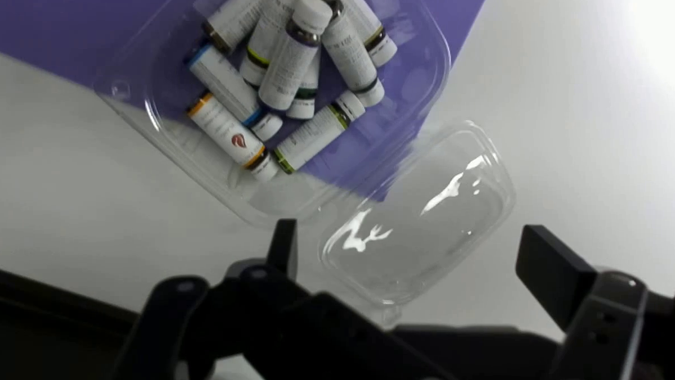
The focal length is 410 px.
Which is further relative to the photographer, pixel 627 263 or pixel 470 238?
pixel 627 263

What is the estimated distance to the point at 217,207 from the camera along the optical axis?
1.126ft

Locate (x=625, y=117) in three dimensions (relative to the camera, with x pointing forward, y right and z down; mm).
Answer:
(395, 273, -69)

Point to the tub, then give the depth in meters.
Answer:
[162, 133], 0.311 meters

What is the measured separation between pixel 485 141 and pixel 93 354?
15.74 inches

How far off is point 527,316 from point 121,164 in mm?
435

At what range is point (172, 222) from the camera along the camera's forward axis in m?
0.340

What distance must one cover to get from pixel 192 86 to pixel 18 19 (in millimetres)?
114

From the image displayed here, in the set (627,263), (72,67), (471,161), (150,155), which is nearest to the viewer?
(72,67)

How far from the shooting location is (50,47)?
0.912 feet

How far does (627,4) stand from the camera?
35.4 centimetres

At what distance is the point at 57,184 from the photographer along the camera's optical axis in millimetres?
311

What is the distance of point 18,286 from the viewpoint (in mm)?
332

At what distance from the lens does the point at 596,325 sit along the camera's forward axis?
90mm

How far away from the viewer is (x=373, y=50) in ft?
0.989

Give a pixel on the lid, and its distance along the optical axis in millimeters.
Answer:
(415,227), 390 millimeters

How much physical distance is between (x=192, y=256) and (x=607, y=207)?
411mm

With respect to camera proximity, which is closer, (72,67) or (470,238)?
(72,67)

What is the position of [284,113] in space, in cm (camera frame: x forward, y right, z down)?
(30.2, -3.9, -5.6)
